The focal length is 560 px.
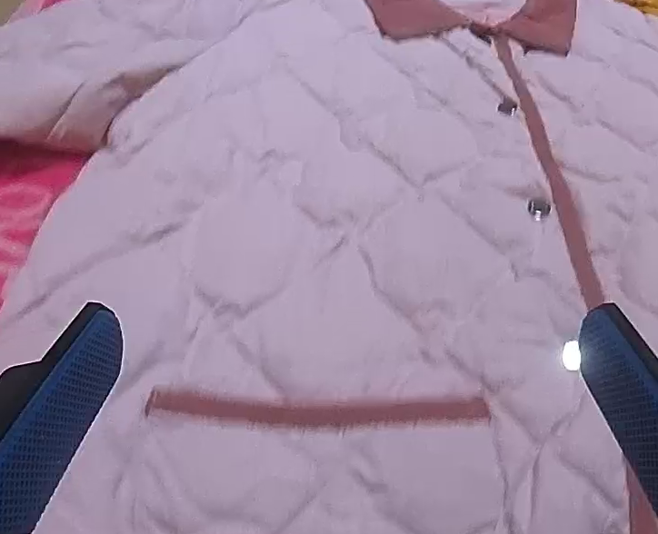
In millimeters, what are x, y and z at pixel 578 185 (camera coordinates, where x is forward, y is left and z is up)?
(328, -158, 47)

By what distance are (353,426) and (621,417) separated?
5.54 inches

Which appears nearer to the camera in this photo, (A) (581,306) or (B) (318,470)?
(B) (318,470)

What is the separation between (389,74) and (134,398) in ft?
0.947

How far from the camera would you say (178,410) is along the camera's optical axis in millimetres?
225

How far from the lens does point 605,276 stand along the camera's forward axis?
283 mm

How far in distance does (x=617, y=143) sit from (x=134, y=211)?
325mm

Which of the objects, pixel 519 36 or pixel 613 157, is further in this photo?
pixel 519 36

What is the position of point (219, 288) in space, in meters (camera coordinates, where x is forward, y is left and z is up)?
(0.269, 0.053, -0.011)

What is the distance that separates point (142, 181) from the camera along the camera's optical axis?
0.304 m

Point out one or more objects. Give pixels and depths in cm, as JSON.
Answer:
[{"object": "pink coat", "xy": [347, 270], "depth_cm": 28.1}]

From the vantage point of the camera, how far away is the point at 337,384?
0.777ft

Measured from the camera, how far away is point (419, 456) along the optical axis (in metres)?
0.214

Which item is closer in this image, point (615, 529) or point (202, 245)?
point (615, 529)

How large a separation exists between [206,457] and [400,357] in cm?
9.5

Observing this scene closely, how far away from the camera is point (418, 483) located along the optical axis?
0.680 feet

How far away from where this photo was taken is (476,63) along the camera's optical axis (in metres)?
0.404

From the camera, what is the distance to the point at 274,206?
1.005ft
